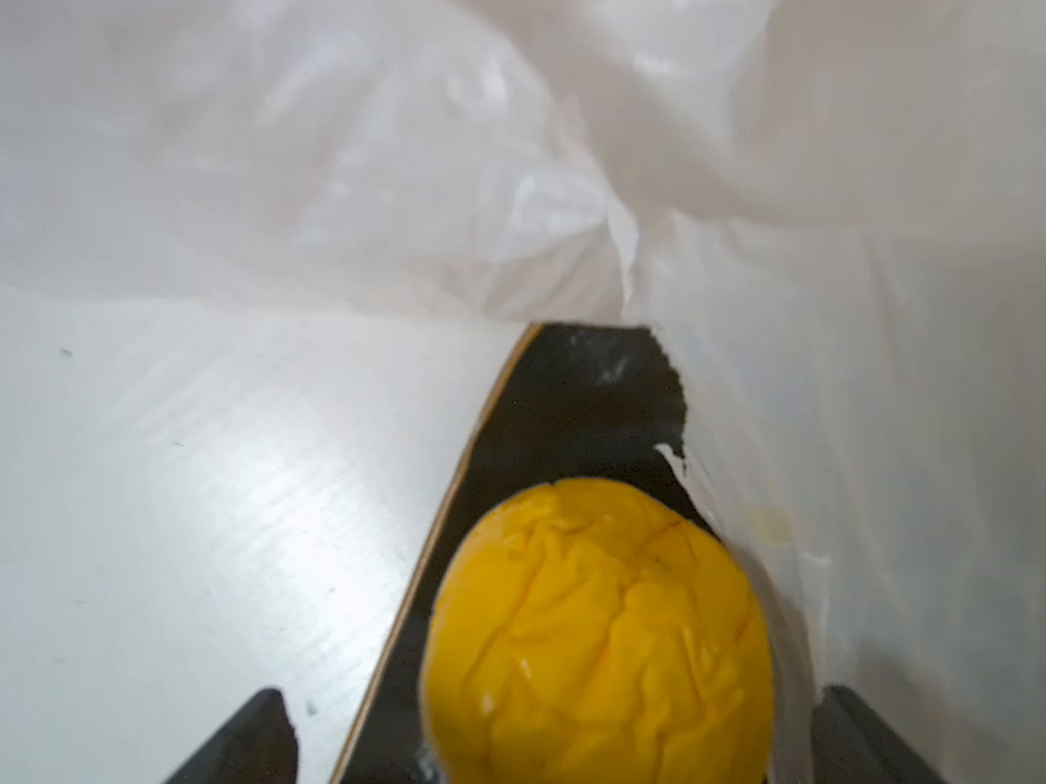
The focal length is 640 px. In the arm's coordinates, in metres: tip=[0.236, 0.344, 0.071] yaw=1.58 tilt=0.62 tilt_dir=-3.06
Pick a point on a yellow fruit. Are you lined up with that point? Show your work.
Yellow fruit: pixel (597, 673)
Spot straight below the gripper: (544, 725)
Offset right in the image ≈ 0.008 m
Offset up in the image ≈ 0.006 m
Image right, in the arm's axes = (cos(yaw), sin(yaw)) = (cos(1.58), sin(1.58)) = (-0.009, 1.000)
Image up, in the arm's axes = (-sin(yaw), cos(yaw)) = (-1.000, -0.009)
Move = offset right × image right + offset up × image up = 0.008 × (-0.009, 1.000) + 0.006 × (-1.000, -0.009) = (-0.006, 0.008) m
Goal = tip + move = (0.236, 0.344) + (-0.006, 0.008) = (0.230, 0.352) m
Distance to move = √((-0.006)² + 0.008²) = 0.010 m
Lined up (within 0.02 m)? 0.010 < 0.02, so yes
